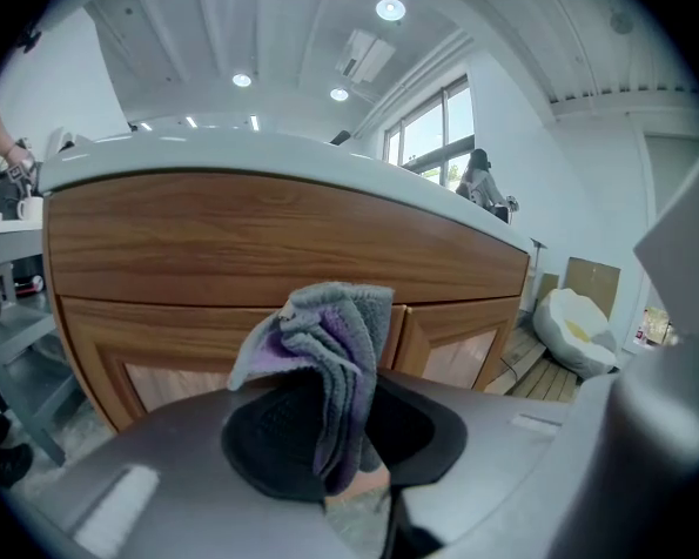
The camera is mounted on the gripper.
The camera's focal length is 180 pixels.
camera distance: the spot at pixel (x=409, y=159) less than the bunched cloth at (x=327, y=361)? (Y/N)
N
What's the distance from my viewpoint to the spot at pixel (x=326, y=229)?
0.10 meters
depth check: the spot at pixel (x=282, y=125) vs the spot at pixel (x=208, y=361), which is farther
the spot at pixel (x=282, y=125)
